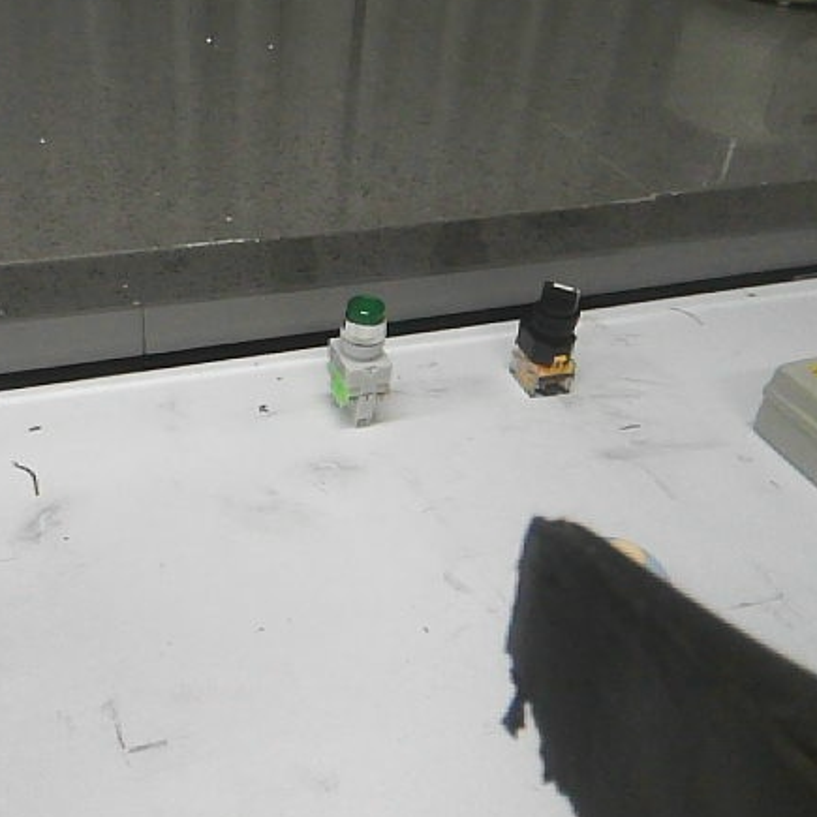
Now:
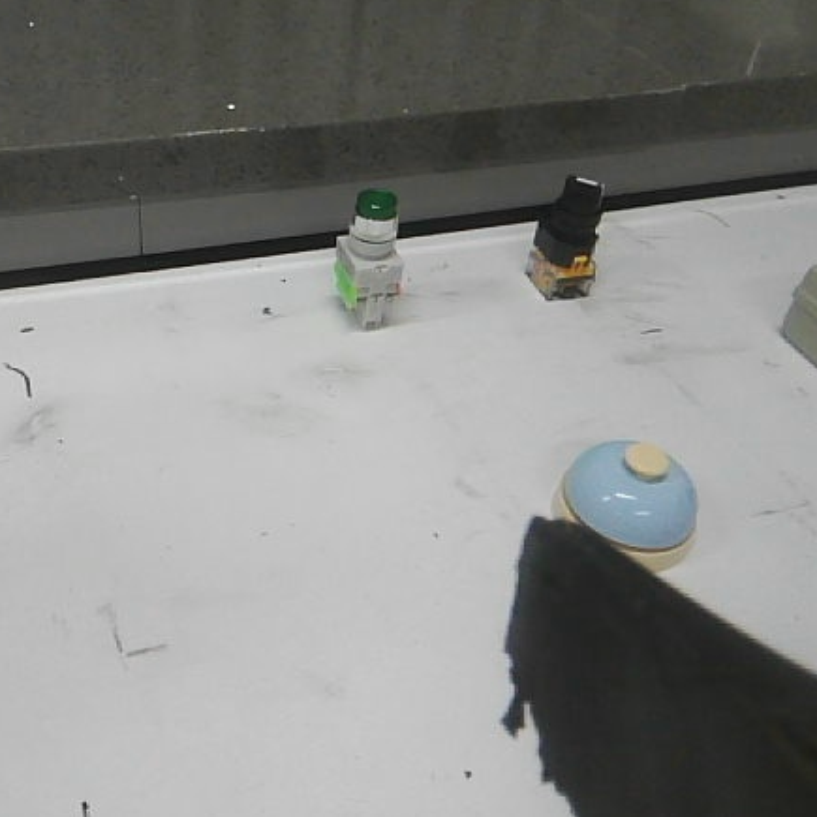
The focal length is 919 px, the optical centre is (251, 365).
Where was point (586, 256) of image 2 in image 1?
[566, 355]
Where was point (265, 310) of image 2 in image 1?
[262, 408]
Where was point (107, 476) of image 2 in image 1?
[110, 572]
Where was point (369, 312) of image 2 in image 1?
[360, 410]
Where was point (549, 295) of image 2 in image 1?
[532, 392]
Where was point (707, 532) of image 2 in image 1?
hidden
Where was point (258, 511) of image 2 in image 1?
[255, 606]
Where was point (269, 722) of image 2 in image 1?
out of view
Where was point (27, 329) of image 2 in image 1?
[34, 428]
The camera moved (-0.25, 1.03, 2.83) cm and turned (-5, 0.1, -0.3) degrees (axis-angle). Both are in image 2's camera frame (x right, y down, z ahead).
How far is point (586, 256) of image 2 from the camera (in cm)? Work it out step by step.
In image 1: (566, 355)
Lens distortion: small
Without the rotation = (566, 355) rotated by (5, -0.1, 0.3) degrees = (566, 276)
Disparity in x = 566 − 586 = -20 px
Pixels from centre = 566 − 251 = 315 px
Depth = (focal length × move right − pixels from centre × move ahead) / disparity = (919 × (-0.25) − 315 × 2.83) / (-20) = (-229.75 − 891.45) / (-20) = -1121.2 / (-20) = 56.1 cm
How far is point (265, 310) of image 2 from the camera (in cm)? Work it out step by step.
In image 1: (262, 408)
Lens distortion: small
Without the rotation = (262, 408) rotated by (5, -0.1, 0.3) degrees = (260, 328)
Disparity in y = 328 − 310 = 18 px
Pixels from centre = 328 − 365 = -37 px
Depth = (focal length × move down − pixels from centre × move ahead) / disparity = (919 × 1.03 − (-37) × 2.83) / 18 = (946.57 − (-104.71)) / 18 = 1051.28 / 18 = 58.4 cm
